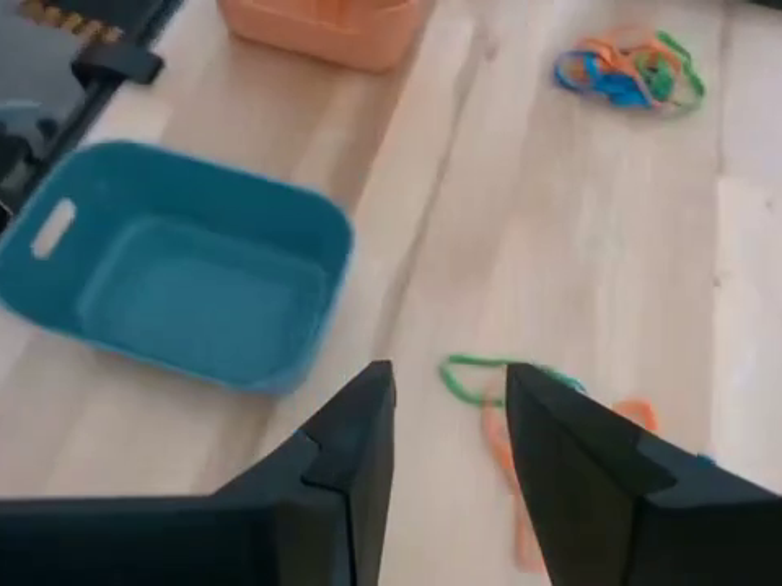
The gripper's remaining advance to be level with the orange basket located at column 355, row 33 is 0.295m.
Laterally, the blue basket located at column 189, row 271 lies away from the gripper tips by 0.132m to the left.
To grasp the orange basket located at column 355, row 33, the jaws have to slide left.
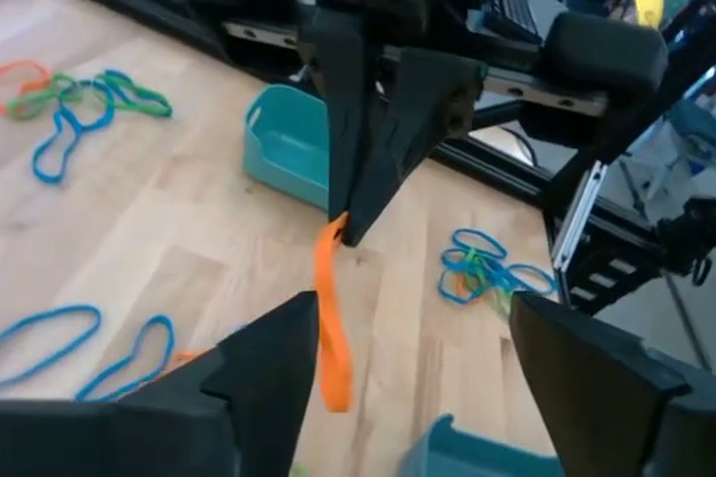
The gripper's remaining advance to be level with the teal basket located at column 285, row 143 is 0.400m.
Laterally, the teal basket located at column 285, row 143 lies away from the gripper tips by 0.114m to the left.
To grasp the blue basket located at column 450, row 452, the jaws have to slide right.
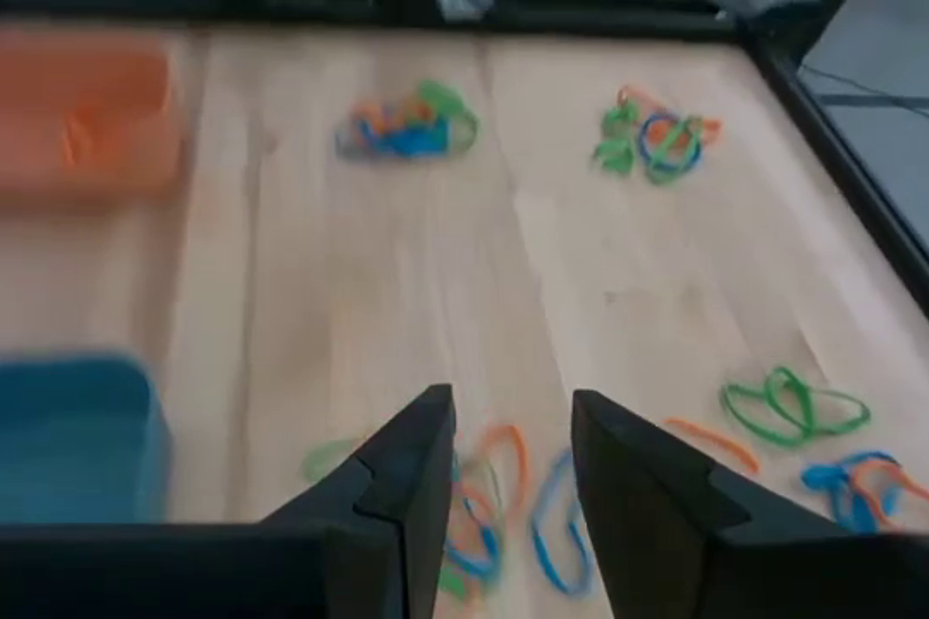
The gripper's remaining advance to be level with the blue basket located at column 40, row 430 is 0.151m.
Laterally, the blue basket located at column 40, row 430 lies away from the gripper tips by 0.232m to the left.
